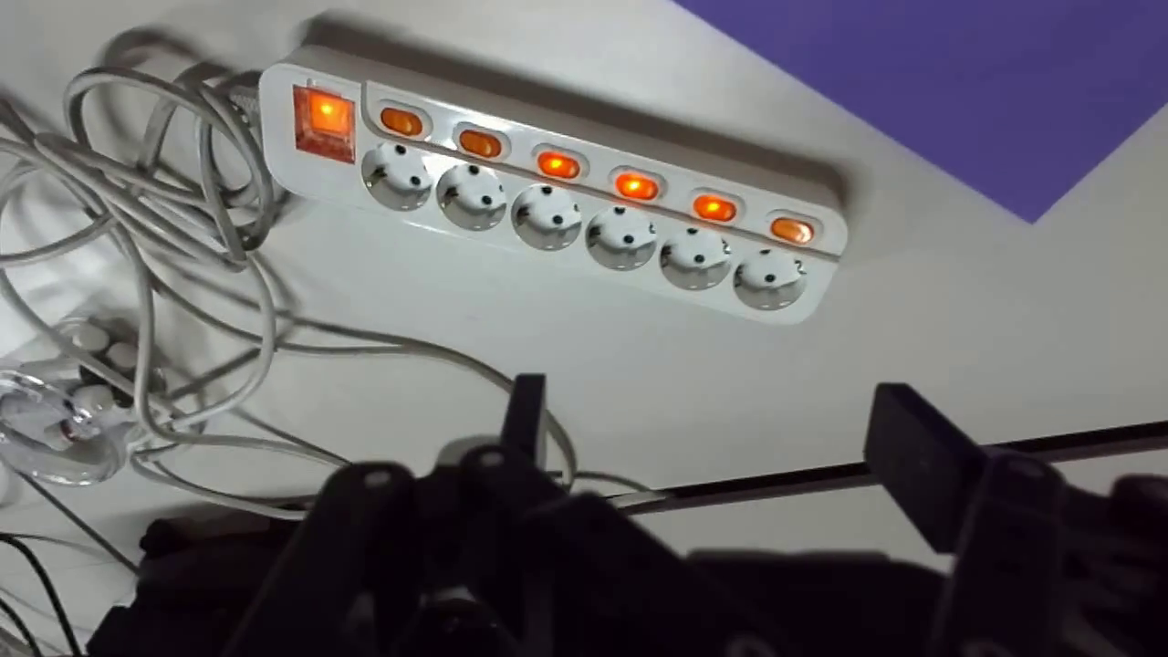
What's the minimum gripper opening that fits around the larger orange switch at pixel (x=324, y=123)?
Looks like 0.031 m.
